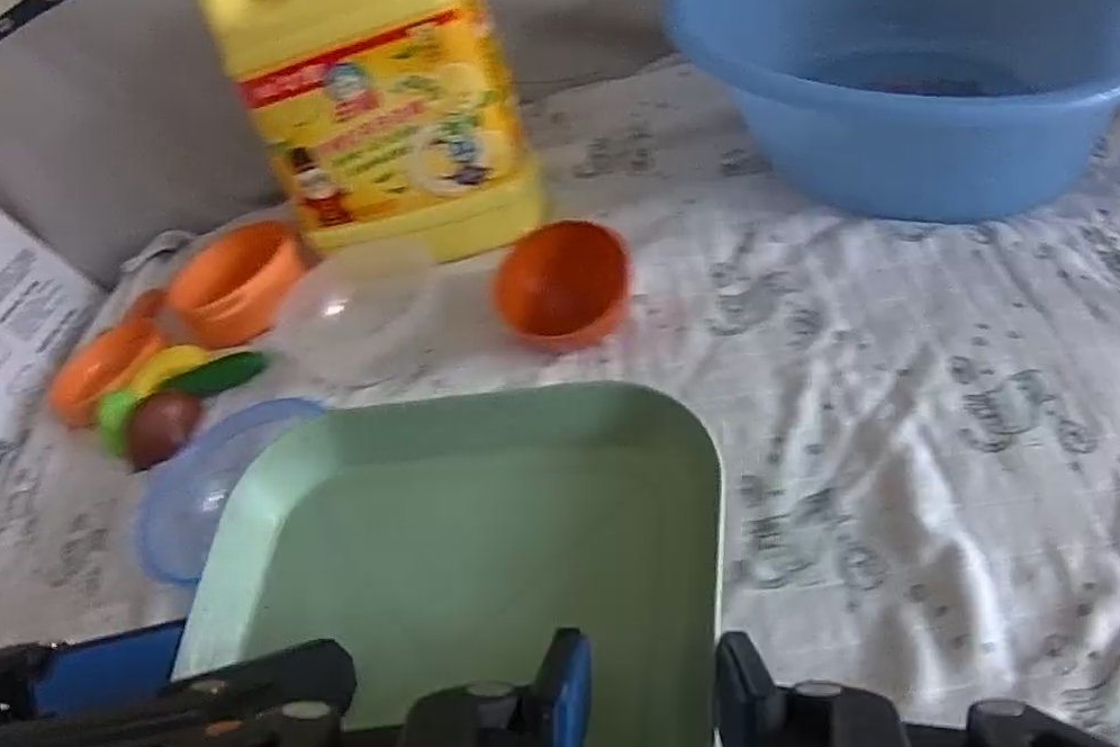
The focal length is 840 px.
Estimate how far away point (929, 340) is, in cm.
34.9
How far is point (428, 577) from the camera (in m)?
0.185
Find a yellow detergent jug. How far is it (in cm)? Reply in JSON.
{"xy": [368, 69], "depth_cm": 39.1}
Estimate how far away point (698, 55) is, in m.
0.371
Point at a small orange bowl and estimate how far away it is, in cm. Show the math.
Position in the image: (561, 277)
Opposite edges: (493, 286), (629, 286)
Size in the image = 629 - 493 = 136 px
Physical size ≈ 6.6 cm
Distance from the camera = focal length · physical size / size in the image = 840 · 6.6 / 136 = 40.8 cm
